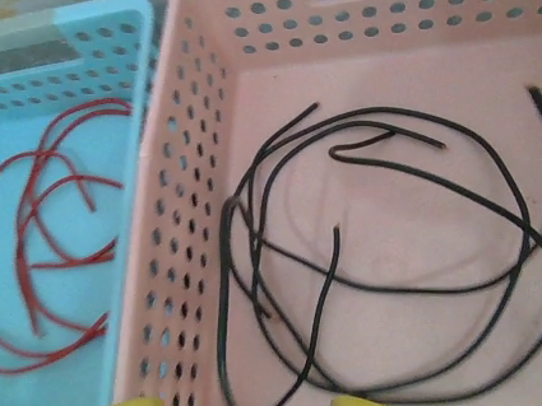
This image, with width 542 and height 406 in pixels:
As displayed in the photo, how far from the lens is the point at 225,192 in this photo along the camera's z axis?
30.1 cm

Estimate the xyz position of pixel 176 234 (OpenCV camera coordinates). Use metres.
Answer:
(-0.047, 0.016, 0.248)

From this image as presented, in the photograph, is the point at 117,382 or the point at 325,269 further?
the point at 325,269

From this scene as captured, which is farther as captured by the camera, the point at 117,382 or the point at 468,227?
the point at 468,227

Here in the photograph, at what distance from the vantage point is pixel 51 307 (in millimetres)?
310

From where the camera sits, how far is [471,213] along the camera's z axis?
0.263 meters

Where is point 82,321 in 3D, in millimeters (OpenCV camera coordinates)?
(-118, 74, 301)

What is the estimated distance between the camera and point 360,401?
0.281 feet

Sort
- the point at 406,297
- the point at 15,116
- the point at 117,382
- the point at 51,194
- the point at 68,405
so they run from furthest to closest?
the point at 15,116
the point at 51,194
the point at 68,405
the point at 406,297
the point at 117,382

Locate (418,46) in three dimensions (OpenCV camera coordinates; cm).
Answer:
(8.6, -9.1, 30.1)

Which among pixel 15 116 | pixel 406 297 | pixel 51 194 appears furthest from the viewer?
pixel 15 116

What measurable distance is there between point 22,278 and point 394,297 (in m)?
0.237

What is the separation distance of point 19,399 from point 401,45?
1.037ft

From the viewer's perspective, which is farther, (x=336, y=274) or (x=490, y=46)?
(x=490, y=46)

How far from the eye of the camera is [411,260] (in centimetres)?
26.2

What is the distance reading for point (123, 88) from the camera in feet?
1.088

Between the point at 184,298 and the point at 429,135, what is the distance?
0.161m

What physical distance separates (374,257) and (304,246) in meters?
0.039

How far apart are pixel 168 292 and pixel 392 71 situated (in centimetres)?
18.3

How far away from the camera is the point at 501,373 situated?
233 mm

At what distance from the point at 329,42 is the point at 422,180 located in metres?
0.099

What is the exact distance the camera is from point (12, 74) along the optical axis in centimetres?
32.2

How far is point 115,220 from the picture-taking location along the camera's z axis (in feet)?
1.045
